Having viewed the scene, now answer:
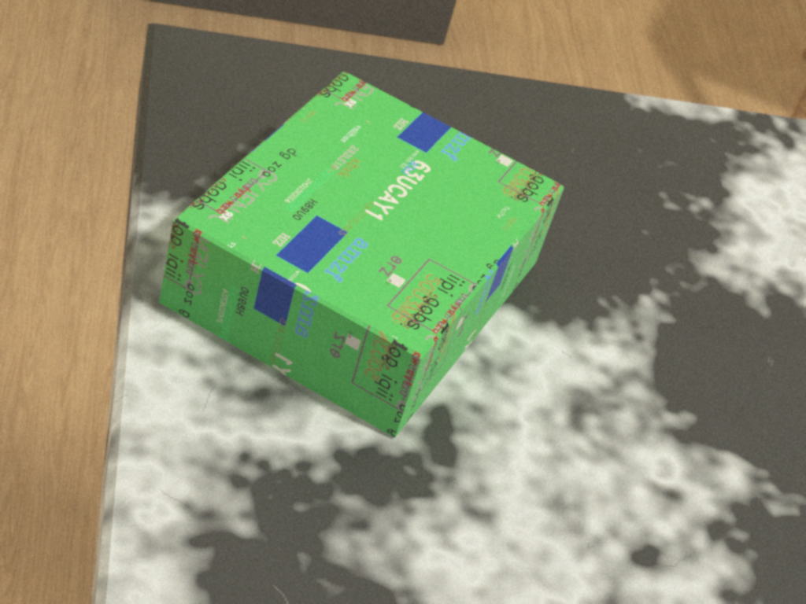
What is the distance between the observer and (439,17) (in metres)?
2.119

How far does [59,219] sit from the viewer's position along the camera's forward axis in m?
1.763

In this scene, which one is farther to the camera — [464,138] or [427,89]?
[427,89]

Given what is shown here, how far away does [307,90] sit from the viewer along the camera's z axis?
487 mm

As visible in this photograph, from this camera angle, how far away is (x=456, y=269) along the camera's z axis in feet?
1.313

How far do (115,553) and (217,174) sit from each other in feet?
0.432

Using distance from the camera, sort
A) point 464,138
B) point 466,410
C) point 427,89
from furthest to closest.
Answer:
point 427,89 → point 464,138 → point 466,410

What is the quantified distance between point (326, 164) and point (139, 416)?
82 mm

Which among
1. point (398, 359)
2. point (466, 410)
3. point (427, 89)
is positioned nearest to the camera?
point (398, 359)

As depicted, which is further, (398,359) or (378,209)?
(378,209)

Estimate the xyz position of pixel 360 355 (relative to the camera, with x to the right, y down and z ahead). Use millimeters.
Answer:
(-10, 13, 386)

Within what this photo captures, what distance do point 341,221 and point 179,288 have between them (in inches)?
1.70

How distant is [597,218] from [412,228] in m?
0.086

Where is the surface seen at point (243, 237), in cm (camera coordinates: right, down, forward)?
(-3.8, -1.5, 39.1)

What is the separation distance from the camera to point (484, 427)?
1.331 feet

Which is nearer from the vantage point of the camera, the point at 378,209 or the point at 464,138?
the point at 378,209

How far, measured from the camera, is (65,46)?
197.8cm

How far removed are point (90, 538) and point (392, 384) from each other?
114.5 centimetres

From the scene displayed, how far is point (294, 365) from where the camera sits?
399 millimetres

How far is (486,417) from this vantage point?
408mm

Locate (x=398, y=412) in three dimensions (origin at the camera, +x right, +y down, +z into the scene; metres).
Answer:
(-0.001, 0.026, 0.390)

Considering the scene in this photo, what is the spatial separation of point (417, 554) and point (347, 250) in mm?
75

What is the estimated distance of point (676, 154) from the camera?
505 millimetres
